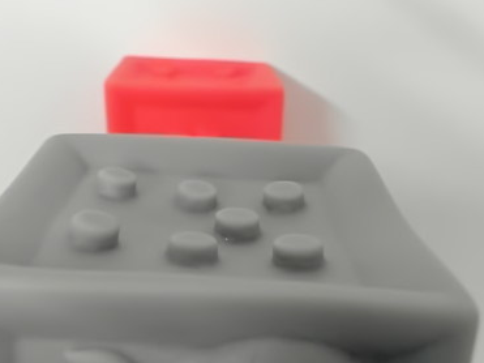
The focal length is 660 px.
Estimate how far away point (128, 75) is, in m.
0.205
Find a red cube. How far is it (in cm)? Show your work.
Pixel: (155, 95)
Edge pixels: (104, 93), (281, 101)
Apparent span = √((281 - 104)² + (101 - 93)²) = 177 px
Actual span ≈ 5.2 cm
Depth = focal length · actual span / apparent span = 660 · 5.2 / 177 = 19.4 cm
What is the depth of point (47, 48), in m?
0.239
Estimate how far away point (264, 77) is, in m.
0.211
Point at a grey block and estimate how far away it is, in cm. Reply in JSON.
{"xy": [225, 303], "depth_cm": 6.8}
